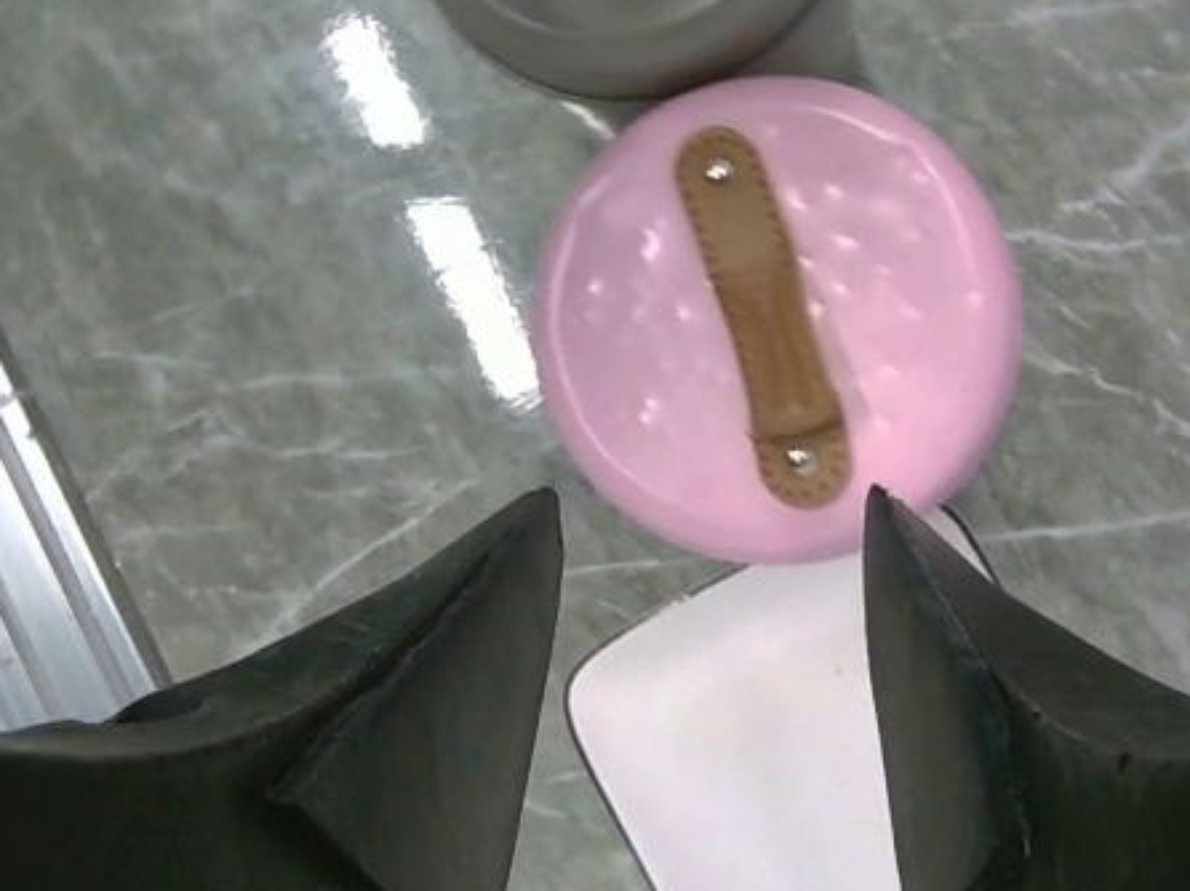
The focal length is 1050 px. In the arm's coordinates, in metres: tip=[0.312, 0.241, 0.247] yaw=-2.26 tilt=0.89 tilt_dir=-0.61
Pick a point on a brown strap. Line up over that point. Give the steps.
Brown strap: at (804, 452)
Going straight down, the gripper lands at: (754, 478)
Error right in the image ≈ 0.011 m
Error up in the image ≈ 0.006 m
Image right, in the arm's axes = (cos(yaw), sin(yaw)) = (cos(-2.26), sin(-2.26)) = (-0.636, -0.772)
Image up, in the arm's axes = (-sin(yaw), cos(yaw)) = (0.772, -0.636)
Move = error right * image right + error up * image up = 0.011 * (-0.636, -0.772) + 0.006 * (0.772, -0.636) = (-0.002, -0.012) m
New position = tip + move = (0.312, 0.241) + (-0.002, -0.012) = (0.310, 0.229) m
Length of the move = sqrt((-0.002)^2 + (-0.012)^2) = 0.012 m
Already lined up (within 0.02 m)? 0.012 < 0.02, so yes
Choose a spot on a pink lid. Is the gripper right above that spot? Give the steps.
Pink lid: at (892, 225)
Going straight down, the gripper lands at: (754, 478)
Error right in the image ≈ 0.029 m
Error up in the image ≈ 0.053 m
Image right, in the arm's axes = (cos(yaw), sin(yaw)) = (cos(-2.26), sin(-2.26)) = (-0.636, -0.772)
Image up, in the arm's axes = (-sin(yaw), cos(yaw)) = (0.772, -0.636)
Move = error right * image right + error up * image up = 0.029 * (-0.636, -0.772) + 0.053 * (0.772, -0.636) = (0.022, -0.056) m
New position = tip + move = (0.312, 0.241) + (0.022, -0.056) = (0.334, 0.185) m
Length of the move = sqrt(0.022^2 + (-0.056)^2) = 0.060 m
Lined up (within 0.02 m)? 0.060 >= 0.02, so no
